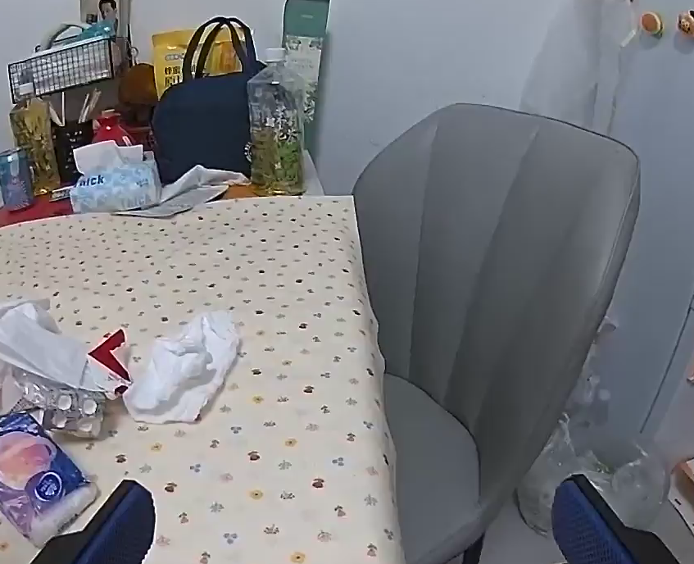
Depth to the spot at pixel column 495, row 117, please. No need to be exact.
approximately 74 centimeters
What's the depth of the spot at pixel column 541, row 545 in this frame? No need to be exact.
approximately 97 centimeters
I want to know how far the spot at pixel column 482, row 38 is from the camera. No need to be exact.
approximately 109 centimeters
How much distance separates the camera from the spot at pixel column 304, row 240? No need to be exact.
approximately 61 centimeters
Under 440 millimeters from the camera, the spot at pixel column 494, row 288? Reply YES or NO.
NO
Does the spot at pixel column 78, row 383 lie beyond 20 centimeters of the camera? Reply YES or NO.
YES
